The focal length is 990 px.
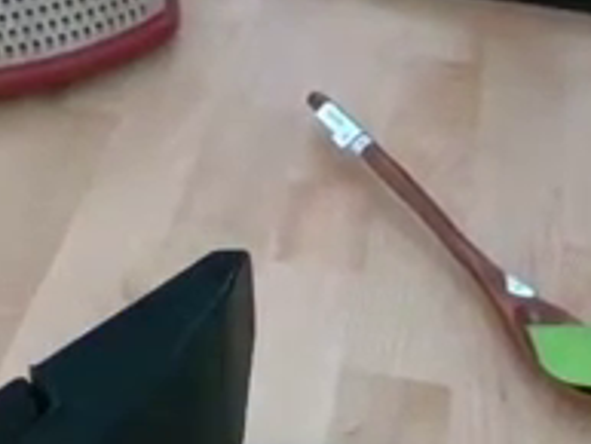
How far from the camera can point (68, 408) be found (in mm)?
73

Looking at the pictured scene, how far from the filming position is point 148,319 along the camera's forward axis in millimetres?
89

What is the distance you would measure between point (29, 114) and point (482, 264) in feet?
0.818

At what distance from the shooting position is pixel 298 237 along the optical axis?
0.482 meters

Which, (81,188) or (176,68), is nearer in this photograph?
(81,188)

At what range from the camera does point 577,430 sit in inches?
16.42

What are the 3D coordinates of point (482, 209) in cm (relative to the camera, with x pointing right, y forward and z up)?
(9.4, 49.4, 0.7)

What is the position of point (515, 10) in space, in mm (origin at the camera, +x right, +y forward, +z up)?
(138, 600, 132)

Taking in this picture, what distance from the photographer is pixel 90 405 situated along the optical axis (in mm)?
73

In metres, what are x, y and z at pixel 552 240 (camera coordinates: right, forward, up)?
(0.127, 0.483, -0.008)

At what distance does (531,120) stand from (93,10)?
0.243 metres

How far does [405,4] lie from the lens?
1.975 ft

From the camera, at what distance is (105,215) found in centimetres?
48.7

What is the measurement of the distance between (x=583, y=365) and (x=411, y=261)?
0.315ft

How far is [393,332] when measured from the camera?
448 millimetres

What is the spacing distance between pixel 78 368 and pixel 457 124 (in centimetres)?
47.1

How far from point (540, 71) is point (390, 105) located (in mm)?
96

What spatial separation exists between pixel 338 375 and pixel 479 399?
6.1cm

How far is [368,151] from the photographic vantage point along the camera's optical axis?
0.494m
